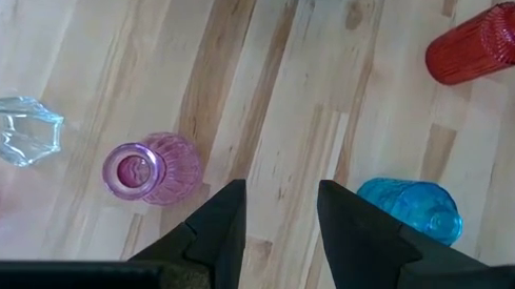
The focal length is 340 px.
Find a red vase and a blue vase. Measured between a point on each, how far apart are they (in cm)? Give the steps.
Red vase: pixel (493, 42), depth ≈ 29.6 cm
Blue vase: pixel (414, 201), depth ≈ 28.0 cm
Gap in the image plane ≈ 15.7 cm
Depth gap = 29.6 - 28.0 = 1.6 cm
Straight-line distance = √(gap in the image plane² + depth gap²) = √(15.7² + 1.6²) = 15.8 cm
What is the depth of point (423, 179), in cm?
37.3
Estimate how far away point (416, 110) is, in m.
0.379
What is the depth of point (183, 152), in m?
0.296
